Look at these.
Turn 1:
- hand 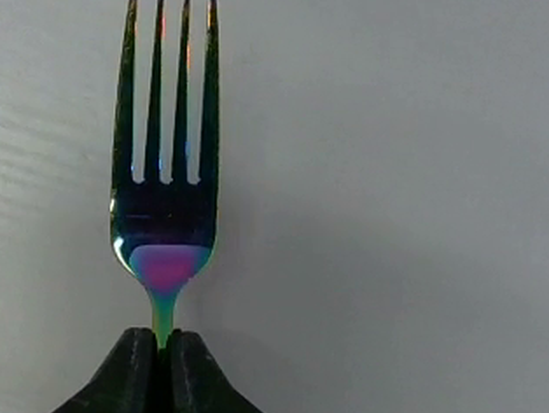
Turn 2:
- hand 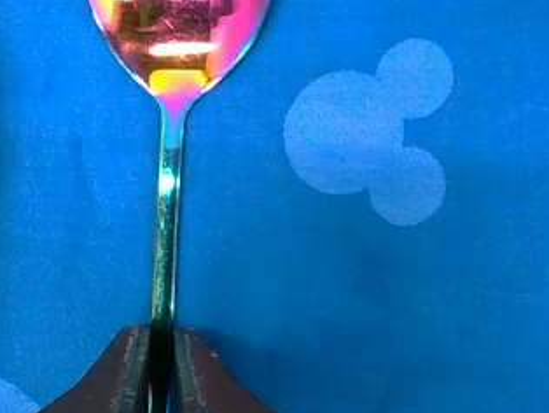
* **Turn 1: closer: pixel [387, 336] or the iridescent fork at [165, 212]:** the iridescent fork at [165, 212]
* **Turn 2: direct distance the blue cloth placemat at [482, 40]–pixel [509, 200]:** 3.1 centimetres
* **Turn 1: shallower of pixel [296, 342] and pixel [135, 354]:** pixel [135, 354]
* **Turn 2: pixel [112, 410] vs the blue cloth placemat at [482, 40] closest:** pixel [112, 410]
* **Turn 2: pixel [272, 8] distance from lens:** 14.0 centimetres
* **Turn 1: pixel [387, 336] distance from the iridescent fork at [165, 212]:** 8.6 centimetres
